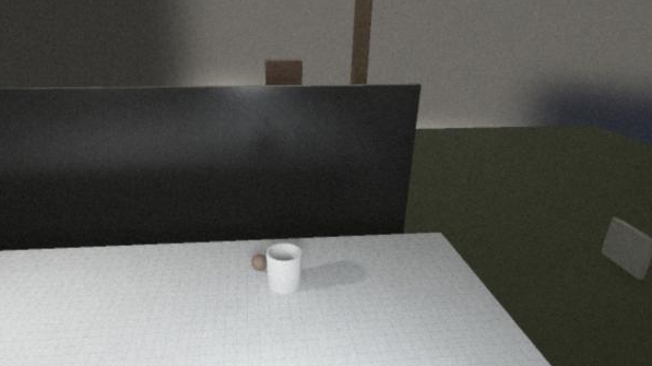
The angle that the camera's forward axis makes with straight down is 67°.
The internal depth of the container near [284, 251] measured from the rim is 8.4 cm.
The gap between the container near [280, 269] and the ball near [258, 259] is 2.6 cm.
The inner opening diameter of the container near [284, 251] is 7.0 cm.
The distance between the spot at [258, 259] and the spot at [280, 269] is 10.5 cm.
